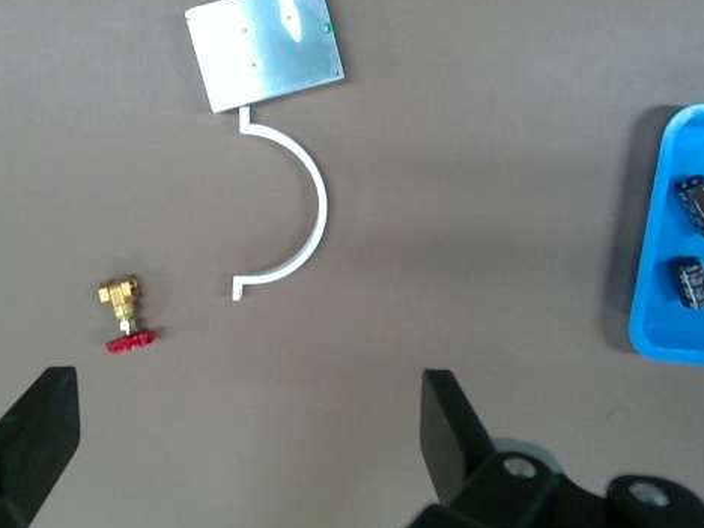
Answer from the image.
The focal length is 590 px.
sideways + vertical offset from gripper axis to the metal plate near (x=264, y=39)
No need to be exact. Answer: You'd move 1 centimeter left and 16 centimeters up.
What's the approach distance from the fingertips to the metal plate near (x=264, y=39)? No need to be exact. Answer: The metal plate near (x=264, y=39): 40 centimeters.
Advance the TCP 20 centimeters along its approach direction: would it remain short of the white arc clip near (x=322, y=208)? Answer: Yes
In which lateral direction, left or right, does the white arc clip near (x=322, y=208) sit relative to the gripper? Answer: Right.
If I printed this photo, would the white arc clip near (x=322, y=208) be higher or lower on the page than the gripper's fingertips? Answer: The white arc clip near (x=322, y=208) is higher in the photo.
